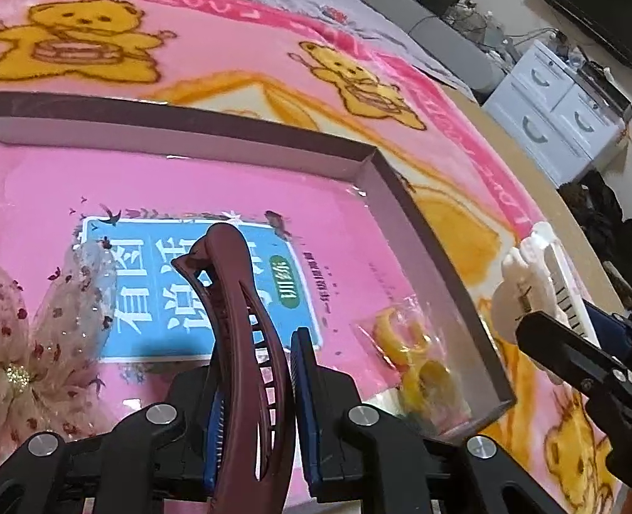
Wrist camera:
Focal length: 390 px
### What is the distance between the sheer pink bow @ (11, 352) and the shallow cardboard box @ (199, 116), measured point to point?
18.5 centimetres

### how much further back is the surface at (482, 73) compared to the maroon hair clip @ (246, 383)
143.2 centimetres

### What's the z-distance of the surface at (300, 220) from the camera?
26.3 centimetres

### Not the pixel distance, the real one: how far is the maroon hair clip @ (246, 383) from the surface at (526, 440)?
26.7 centimetres

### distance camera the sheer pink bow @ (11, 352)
10.2 centimetres

